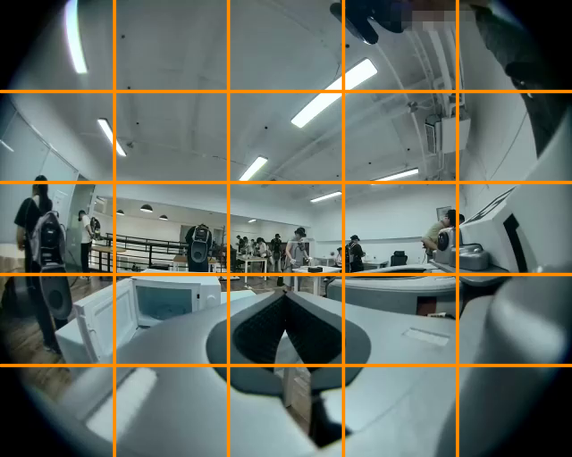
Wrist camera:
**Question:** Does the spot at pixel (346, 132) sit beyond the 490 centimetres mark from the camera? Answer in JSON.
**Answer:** {"estimate": false}

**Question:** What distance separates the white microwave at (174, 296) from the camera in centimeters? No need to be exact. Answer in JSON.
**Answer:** {"estimate_cm": 61}

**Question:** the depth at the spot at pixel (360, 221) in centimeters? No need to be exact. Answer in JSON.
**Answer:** {"estimate_cm": 462}

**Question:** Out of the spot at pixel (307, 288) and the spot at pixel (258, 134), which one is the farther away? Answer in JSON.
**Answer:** {"estimate": "spot at pixel (307, 288)"}

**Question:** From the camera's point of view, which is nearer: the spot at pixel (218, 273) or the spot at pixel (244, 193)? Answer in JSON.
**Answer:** {"estimate": "spot at pixel (218, 273)"}

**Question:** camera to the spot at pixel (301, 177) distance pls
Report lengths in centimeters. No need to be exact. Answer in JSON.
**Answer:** {"estimate_cm": 431}

